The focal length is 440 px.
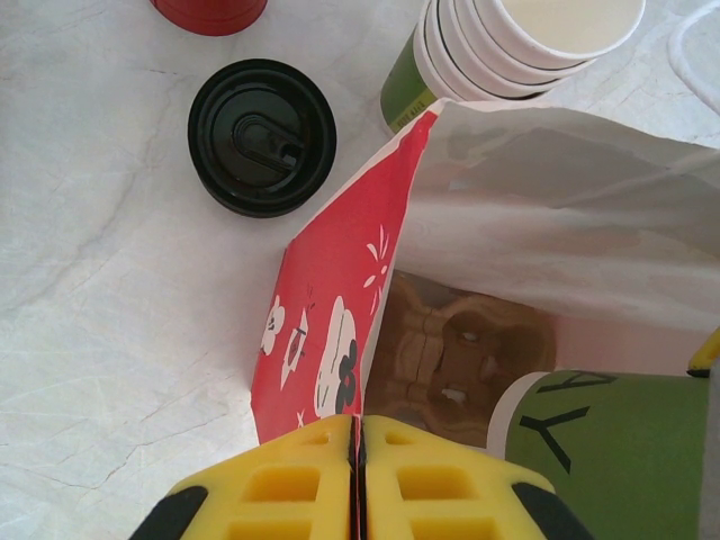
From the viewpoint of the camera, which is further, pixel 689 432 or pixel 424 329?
pixel 424 329

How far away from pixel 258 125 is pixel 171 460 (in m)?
0.231

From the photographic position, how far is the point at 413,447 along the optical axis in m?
0.074

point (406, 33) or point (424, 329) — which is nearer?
point (424, 329)

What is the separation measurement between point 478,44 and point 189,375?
267mm

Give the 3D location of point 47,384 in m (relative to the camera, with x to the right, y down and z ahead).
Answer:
(-0.196, 0.072, 0.280)

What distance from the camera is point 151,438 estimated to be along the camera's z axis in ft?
0.969

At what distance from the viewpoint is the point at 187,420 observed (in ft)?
0.991

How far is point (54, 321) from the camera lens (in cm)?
28.3

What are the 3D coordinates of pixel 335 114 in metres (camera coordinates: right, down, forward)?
(-0.014, -0.122, 0.343)

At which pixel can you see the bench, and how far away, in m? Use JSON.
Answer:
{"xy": [102, 338], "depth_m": 0.290}

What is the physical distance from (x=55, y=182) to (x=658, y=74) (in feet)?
1.780

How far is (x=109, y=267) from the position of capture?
0.964ft

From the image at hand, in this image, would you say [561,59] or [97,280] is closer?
[561,59]

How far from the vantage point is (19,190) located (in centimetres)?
28.2

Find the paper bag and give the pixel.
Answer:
(336, 315)

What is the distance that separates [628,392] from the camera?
0.142 metres

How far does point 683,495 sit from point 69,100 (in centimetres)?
37.1

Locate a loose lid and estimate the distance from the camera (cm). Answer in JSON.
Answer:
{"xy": [260, 137], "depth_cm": 28.0}

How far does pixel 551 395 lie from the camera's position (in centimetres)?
16.6
